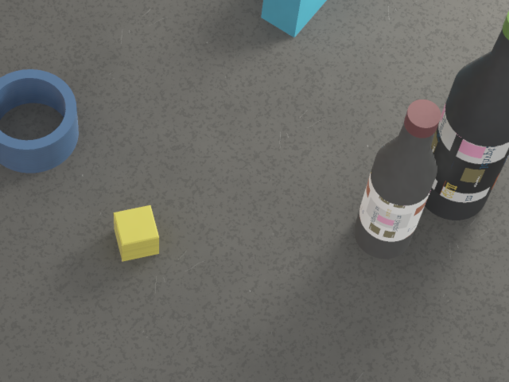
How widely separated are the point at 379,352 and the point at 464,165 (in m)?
0.201

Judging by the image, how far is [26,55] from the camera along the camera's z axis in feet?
4.642

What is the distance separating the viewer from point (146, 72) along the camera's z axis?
141.5 centimetres

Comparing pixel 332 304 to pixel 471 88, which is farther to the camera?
pixel 332 304

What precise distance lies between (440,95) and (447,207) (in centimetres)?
15.7

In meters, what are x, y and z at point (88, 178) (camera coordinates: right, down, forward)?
(-0.173, -0.013, 1.346)

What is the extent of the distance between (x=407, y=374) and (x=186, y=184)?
11.90 inches

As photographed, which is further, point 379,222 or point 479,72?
point 379,222

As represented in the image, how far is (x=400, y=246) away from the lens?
4.287 ft

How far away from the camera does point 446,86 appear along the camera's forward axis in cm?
143.5

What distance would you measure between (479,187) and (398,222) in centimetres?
10.0

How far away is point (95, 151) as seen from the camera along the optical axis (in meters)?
1.362

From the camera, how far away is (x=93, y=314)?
127.2cm

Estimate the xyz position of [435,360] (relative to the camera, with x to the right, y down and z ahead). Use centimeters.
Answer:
(17.9, 16.7, 127.5)

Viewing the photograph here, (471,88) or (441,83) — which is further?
(441,83)

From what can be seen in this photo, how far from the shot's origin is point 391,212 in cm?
124.0

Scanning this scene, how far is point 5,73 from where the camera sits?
4.597 ft

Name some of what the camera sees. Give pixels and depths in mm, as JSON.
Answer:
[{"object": "bottle", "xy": [399, 185], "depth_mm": 1199}]
